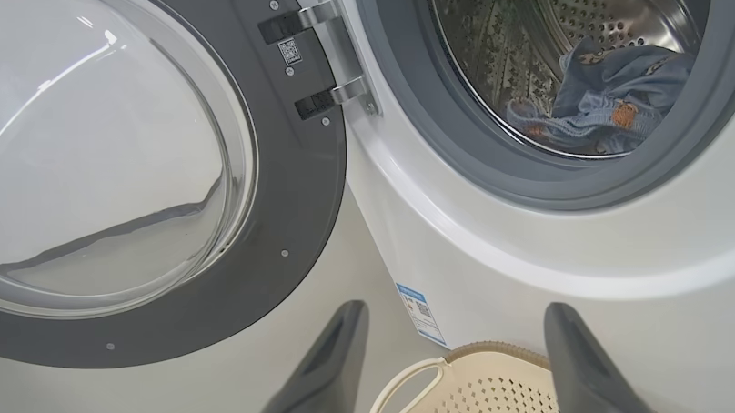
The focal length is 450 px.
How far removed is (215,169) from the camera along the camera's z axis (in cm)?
47.2

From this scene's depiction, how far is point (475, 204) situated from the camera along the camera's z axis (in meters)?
0.463

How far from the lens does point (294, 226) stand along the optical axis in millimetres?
518

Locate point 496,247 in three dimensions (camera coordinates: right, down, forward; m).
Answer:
(0.136, 0.043, 0.465)

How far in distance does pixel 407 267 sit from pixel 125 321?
0.337 metres

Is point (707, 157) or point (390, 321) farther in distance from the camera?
point (390, 321)

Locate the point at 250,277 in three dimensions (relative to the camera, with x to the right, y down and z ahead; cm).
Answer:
(-13.1, 8.1, 52.1)

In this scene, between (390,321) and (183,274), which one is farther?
(390,321)

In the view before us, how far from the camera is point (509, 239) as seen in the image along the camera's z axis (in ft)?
1.456

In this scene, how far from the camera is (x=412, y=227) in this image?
1.808 ft

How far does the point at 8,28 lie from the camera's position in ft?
1.320

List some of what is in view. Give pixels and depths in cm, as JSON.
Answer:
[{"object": "clothes", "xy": [607, 97], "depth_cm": 41.7}]

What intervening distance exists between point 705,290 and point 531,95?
11.46 inches

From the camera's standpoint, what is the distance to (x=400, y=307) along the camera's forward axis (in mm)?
869

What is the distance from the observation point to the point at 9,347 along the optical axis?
18.85 inches

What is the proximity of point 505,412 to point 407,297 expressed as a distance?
233 millimetres

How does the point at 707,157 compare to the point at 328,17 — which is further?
the point at 328,17

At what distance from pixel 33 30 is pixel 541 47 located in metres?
0.600
